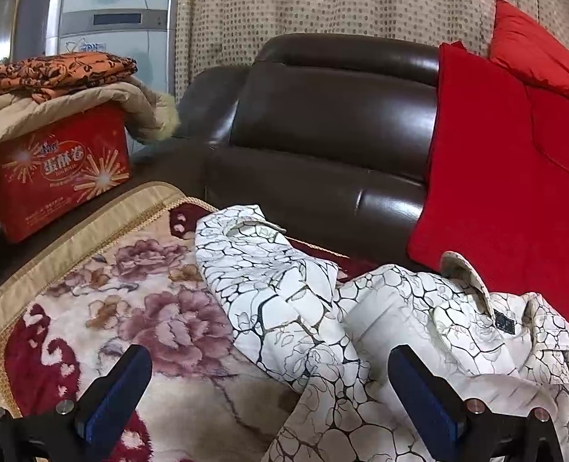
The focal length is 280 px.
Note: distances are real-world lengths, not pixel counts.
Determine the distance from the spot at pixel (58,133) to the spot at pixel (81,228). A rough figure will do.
18 cm.
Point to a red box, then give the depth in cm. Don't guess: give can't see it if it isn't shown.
(56,172), 35 cm
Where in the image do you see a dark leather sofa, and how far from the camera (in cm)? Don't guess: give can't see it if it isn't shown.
(337,136), 54 cm
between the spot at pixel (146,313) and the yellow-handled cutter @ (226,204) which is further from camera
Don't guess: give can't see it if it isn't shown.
can't see it
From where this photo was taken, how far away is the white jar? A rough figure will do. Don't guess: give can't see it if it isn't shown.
can't see it
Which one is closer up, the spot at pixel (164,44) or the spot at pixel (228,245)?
The spot at pixel (228,245).
